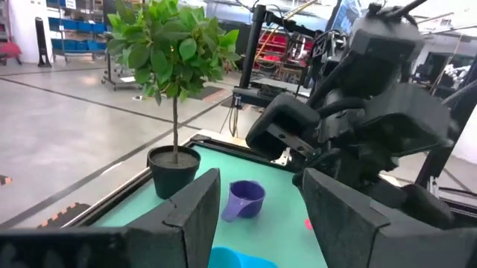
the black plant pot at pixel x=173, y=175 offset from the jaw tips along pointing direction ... 36 centimeters
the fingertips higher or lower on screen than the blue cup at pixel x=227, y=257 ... higher
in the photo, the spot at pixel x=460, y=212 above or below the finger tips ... below
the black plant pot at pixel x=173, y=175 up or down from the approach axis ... down
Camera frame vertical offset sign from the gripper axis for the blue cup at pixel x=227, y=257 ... down
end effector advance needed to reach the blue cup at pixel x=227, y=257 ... 21 centimeters
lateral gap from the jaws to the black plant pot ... left by 16 centimeters
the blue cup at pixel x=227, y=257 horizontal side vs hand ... left
